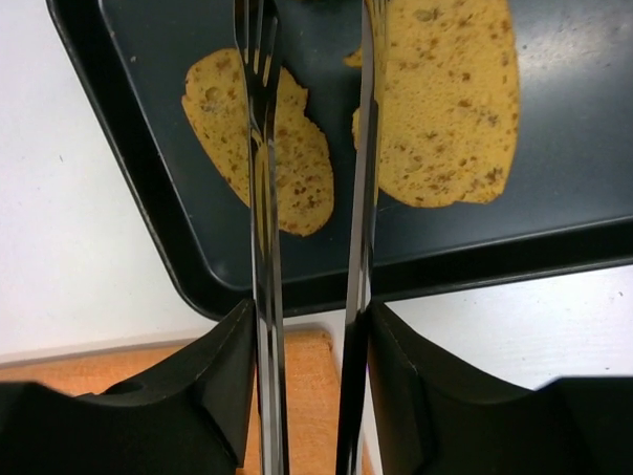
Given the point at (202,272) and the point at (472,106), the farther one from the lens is the point at (202,272).
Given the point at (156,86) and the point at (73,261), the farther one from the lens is the point at (73,261).
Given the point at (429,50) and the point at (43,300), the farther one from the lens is the point at (43,300).
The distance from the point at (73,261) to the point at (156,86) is 157 mm.
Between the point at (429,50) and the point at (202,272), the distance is 200 mm.
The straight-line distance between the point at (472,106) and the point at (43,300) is 353 mm.
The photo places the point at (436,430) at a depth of 60 mm.
